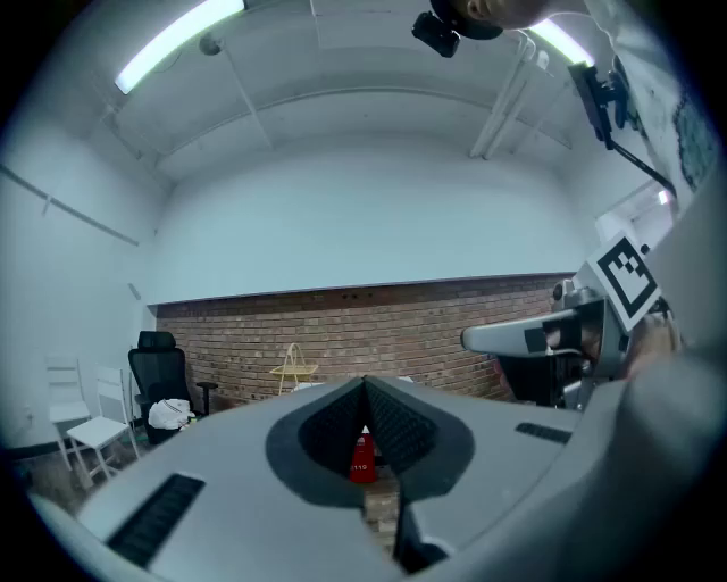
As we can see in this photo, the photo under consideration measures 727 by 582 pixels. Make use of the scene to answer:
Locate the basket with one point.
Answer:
(293, 370)

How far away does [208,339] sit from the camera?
1218 mm

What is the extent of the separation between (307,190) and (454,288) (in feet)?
4.89

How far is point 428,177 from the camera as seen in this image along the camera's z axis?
53.13 inches

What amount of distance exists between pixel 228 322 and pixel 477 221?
2.32 meters

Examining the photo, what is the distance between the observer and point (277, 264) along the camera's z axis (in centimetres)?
119.0

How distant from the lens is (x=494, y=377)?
1157 millimetres

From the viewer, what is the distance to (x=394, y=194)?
4.280 ft

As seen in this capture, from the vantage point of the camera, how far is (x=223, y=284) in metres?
1.16

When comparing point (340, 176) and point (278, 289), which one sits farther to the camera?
point (340, 176)

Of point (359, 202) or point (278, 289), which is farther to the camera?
point (359, 202)

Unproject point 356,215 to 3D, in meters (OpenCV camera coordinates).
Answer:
(-0.048, -0.598, 1.264)

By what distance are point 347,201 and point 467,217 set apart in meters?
1.03

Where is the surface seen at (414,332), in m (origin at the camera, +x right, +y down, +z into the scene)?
(0.386, 0.300, 1.235)

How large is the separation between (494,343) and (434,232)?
131.0 cm

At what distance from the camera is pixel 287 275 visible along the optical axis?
1.17m

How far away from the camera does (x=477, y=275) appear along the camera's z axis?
1.18 metres
